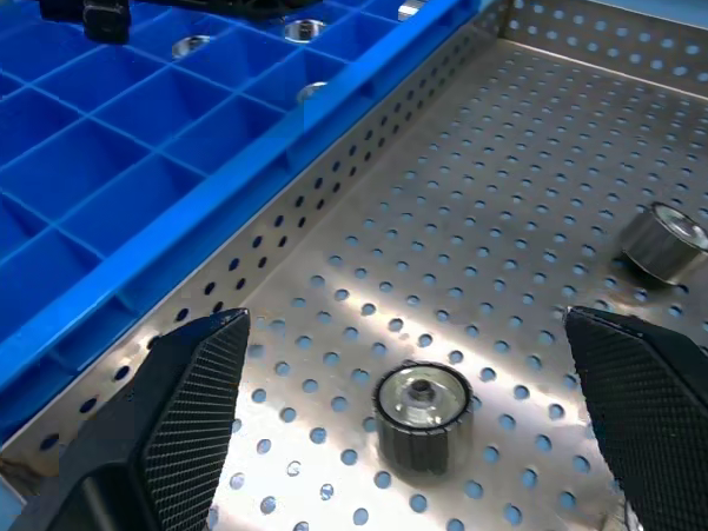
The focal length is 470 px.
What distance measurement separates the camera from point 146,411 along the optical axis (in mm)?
62

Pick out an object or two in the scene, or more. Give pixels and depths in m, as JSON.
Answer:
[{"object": "roller", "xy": [423, 413], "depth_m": 0.184}]

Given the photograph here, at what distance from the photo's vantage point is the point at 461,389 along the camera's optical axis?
0.191 m

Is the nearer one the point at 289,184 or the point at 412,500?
the point at 412,500

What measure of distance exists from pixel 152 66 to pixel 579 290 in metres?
0.295

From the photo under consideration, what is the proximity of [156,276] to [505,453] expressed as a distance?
0.169 meters

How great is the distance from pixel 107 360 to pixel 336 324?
0.351 feet

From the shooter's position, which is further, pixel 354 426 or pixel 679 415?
pixel 354 426

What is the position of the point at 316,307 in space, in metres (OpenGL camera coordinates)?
(-0.020, -0.023, -0.247)

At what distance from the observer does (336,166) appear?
10.70 inches

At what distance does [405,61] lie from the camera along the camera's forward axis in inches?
11.94

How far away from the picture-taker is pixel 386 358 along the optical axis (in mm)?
231

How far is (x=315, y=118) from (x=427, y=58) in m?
0.120

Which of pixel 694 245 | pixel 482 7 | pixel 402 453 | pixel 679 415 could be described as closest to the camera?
pixel 679 415

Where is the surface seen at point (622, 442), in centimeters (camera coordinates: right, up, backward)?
(4.6, -3.1, -7.9)

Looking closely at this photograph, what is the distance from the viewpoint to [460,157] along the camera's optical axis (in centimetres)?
32.4

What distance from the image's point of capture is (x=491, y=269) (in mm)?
267

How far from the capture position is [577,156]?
328 mm
